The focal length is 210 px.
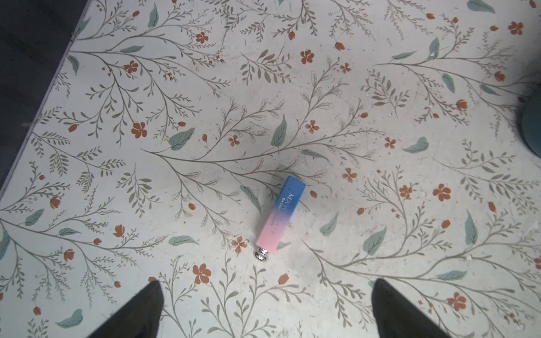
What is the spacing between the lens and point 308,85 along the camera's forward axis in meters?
0.24

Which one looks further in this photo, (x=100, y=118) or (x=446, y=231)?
(x=100, y=118)

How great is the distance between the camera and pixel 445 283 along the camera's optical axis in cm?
20.5

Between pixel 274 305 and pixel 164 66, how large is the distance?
0.901 ft

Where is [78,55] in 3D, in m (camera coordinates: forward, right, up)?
(0.254, -0.236, 0.131)

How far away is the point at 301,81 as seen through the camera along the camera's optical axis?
24.2cm

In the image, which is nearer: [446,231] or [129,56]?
[446,231]

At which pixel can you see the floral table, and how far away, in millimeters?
[421, 65], 242 millimeters

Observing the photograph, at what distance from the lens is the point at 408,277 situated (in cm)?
20.6

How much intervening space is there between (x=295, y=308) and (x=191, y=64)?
0.27m

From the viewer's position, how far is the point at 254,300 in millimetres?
206

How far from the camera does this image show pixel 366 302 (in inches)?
8.00

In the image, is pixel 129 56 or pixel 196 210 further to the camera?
pixel 129 56

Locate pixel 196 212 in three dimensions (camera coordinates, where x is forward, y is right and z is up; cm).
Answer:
(22.1, -7.8, -4.3)

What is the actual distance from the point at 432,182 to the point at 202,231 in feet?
0.79

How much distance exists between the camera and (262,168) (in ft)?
0.74

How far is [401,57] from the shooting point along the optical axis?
24.4 cm

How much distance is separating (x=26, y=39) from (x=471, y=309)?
577 mm
